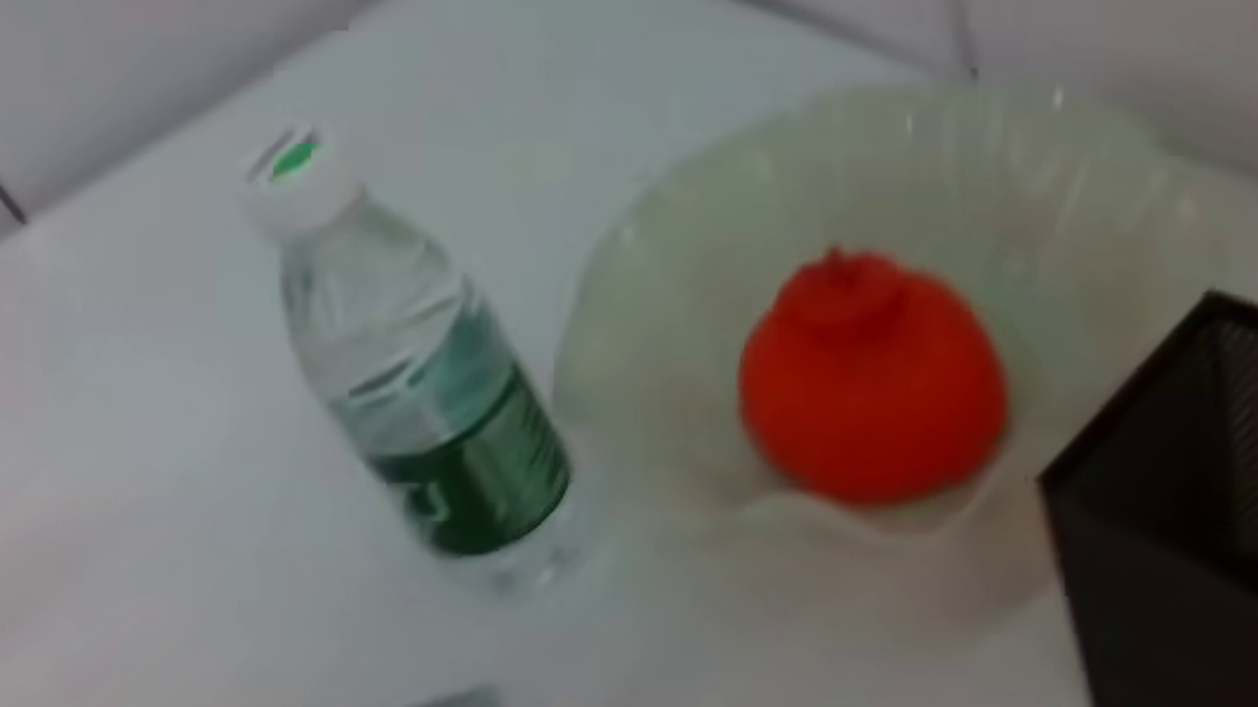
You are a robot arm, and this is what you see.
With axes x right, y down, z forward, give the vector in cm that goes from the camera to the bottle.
-7.8, 1.5, 42.1
